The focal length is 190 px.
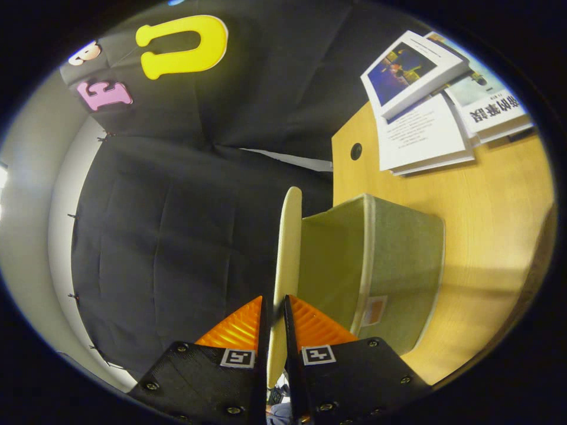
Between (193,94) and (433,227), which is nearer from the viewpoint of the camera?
(433,227)

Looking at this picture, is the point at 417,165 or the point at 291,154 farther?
the point at 291,154

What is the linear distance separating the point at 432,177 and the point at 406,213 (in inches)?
5.81

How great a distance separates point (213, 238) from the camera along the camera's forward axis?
89.2cm

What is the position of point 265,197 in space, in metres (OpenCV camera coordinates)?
(-0.088, -0.086, 0.950)

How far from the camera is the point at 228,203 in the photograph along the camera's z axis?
0.93 m

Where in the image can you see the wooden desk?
(486,236)

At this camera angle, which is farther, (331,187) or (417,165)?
(331,187)

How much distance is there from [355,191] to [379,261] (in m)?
0.39

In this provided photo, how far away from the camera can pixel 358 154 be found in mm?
529

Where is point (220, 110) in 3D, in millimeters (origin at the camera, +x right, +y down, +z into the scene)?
(-247, -480, 654)

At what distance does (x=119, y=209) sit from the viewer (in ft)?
2.70

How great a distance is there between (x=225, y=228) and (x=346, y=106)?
79.6 cm

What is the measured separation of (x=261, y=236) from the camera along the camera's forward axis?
925 millimetres

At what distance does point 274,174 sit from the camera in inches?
38.19

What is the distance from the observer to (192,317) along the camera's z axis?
0.79m

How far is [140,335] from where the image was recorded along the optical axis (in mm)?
687

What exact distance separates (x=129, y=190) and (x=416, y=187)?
4.129ft
